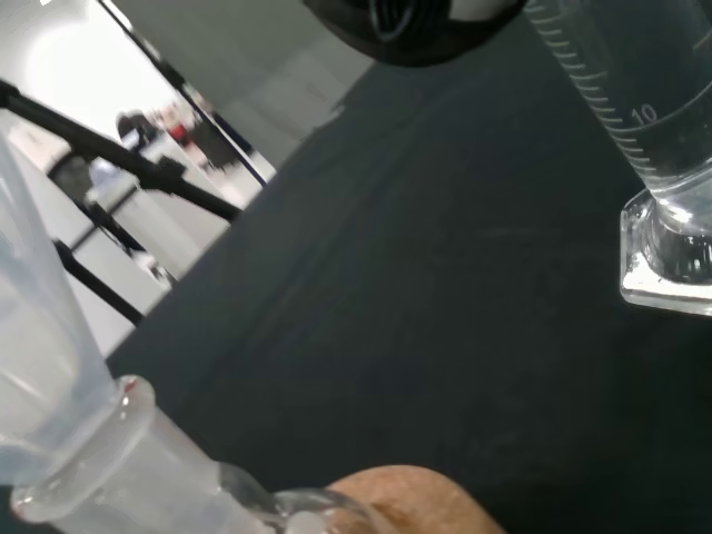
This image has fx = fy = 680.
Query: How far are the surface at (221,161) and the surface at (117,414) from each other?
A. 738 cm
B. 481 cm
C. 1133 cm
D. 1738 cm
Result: B
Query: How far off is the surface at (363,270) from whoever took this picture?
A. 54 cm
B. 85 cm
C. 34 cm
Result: C
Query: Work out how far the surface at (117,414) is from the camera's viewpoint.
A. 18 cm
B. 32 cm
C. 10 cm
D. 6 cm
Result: C
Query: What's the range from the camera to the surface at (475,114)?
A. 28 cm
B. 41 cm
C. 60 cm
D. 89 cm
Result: B
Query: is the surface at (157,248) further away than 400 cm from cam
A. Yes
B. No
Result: B
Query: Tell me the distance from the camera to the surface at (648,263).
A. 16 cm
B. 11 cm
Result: A
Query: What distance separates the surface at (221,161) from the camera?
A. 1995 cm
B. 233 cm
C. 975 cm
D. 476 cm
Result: D
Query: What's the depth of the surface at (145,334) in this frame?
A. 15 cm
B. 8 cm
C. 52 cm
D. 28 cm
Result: C
